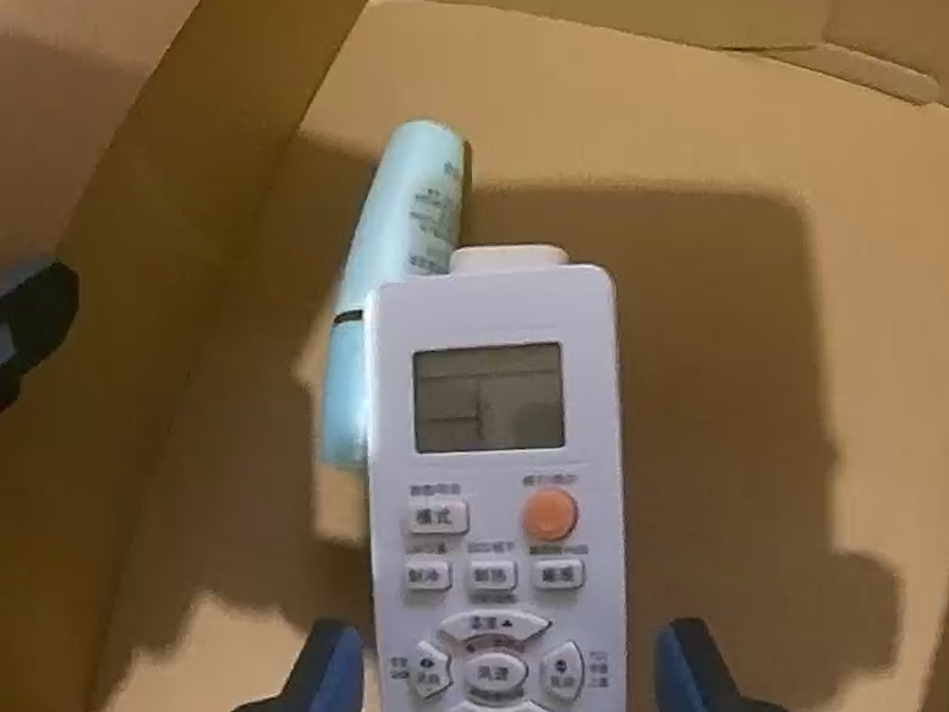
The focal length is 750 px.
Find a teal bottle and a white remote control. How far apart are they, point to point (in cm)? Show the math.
Teal bottle: pixel (402, 233), depth ≈ 16.2 cm
White remote control: pixel (495, 477), depth ≈ 13.1 cm
Difference across the image ≈ 5.7 cm
Depth difference = 16.2 − 13.1 = 3.1 cm
Straight-line distance = √(difference across the image² + depth difference²) = √(5.7² + 3.1²) = 6.5 cm
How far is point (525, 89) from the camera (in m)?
0.19
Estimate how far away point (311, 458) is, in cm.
17.8
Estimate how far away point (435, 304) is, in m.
0.14
